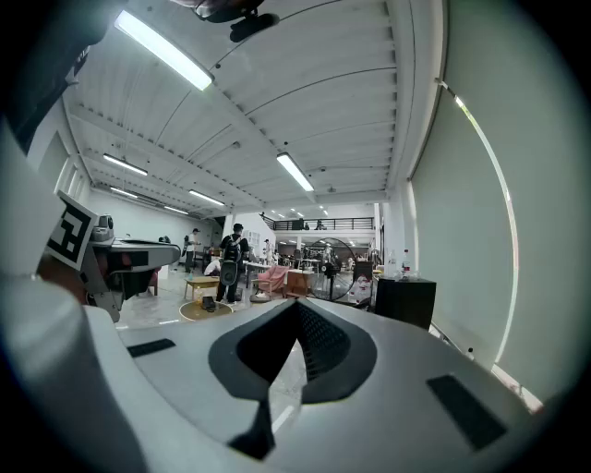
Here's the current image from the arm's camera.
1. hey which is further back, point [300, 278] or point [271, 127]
point [300, 278]
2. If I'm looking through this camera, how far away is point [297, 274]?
11.9 feet
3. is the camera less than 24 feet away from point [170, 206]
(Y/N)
Y
